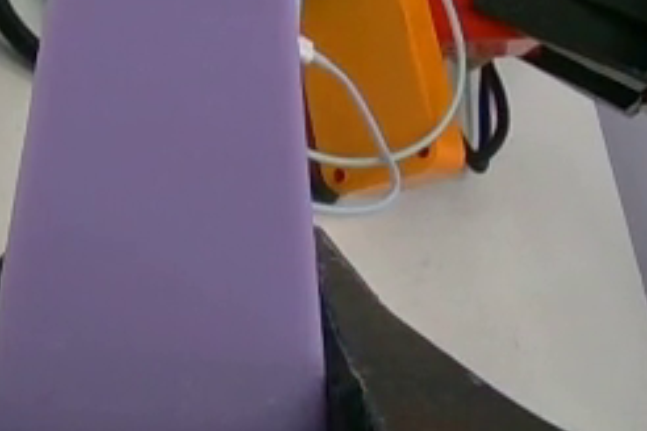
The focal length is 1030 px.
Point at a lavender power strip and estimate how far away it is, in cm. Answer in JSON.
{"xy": [153, 398], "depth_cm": 9.4}
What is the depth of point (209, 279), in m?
0.102
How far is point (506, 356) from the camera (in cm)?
53.0
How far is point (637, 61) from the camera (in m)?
0.405
